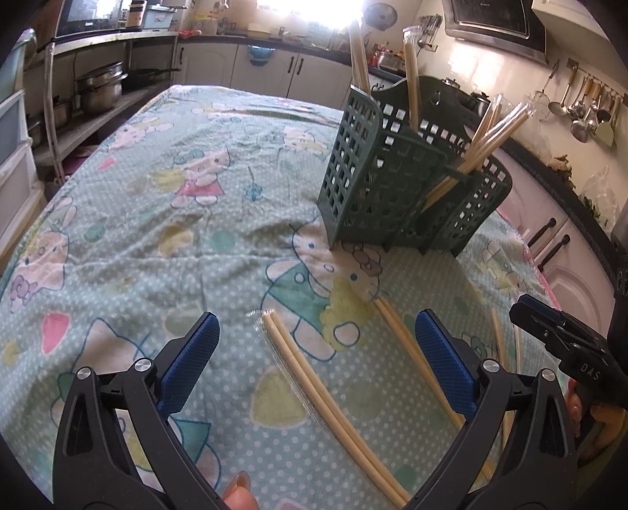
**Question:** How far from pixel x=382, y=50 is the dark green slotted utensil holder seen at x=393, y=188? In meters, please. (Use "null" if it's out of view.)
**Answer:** 1.973 m

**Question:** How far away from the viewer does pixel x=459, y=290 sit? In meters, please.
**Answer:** 0.215 m

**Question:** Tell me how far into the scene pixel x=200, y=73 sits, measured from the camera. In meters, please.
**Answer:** 1.156 m

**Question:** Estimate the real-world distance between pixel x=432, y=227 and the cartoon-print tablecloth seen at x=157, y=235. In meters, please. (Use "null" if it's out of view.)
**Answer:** 0.245 m

